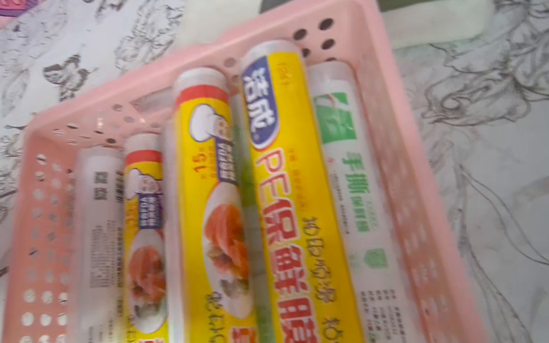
The estimated depth of the point at [530, 11] from the camera is 269 millimeters.
The distance separating the point at [235, 164] and the point at [42, 129] is roughly 164 millimeters.
From the lens, the point at [162, 62] is about 219 millimeters away.
The straight-line distance between the point at [536, 259] and the point at [162, 62] is 242 millimeters.
Seen from the camera, of the point at [288, 111] and the point at [42, 129] the further one is the point at [42, 129].
